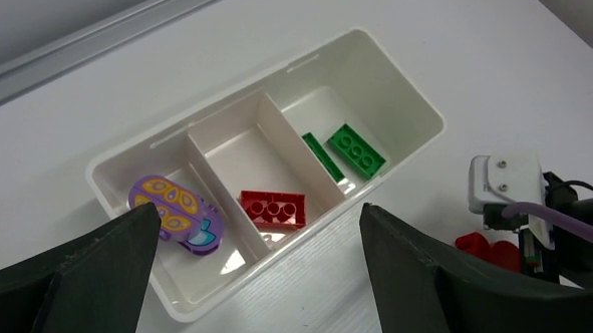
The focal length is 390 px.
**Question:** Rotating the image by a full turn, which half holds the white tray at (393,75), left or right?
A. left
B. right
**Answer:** B

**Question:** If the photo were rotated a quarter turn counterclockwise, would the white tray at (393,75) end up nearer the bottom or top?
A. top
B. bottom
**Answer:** A

